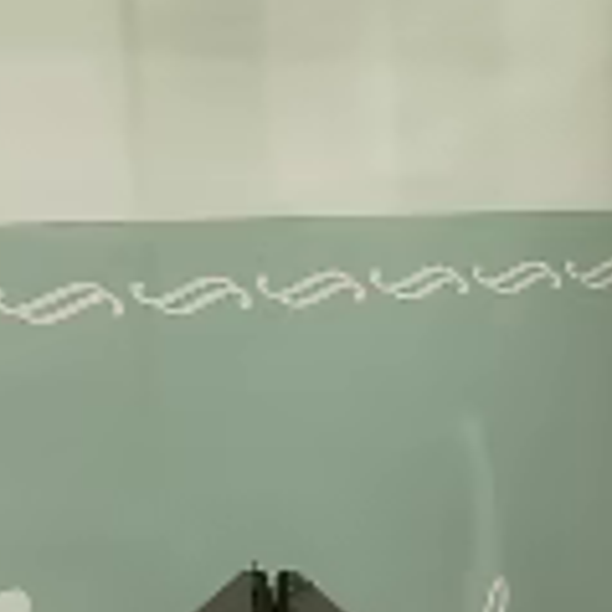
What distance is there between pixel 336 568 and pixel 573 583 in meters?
0.09

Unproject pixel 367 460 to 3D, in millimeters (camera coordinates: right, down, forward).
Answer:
(17, 42, 333)

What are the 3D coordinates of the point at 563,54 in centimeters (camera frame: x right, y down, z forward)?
(7.5, -7.3, 37.0)

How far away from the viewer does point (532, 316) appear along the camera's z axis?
1.193 ft

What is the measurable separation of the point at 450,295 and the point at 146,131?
0.10 m

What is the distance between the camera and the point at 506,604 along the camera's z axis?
35.7 cm

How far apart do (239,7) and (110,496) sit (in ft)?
0.41

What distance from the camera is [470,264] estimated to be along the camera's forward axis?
1.156 feet

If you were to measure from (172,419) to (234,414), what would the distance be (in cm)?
1.7

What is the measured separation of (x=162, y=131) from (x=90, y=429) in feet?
0.24

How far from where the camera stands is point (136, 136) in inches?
11.84

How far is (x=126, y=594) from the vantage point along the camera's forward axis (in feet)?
0.97

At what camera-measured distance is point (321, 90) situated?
328 mm

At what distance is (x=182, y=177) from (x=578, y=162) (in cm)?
12.9

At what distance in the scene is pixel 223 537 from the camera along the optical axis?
0.31 meters

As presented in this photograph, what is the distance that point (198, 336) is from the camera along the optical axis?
0.31 m

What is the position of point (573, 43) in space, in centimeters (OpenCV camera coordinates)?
(7.8, -7.6, 37.2)

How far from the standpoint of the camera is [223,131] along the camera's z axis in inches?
12.32
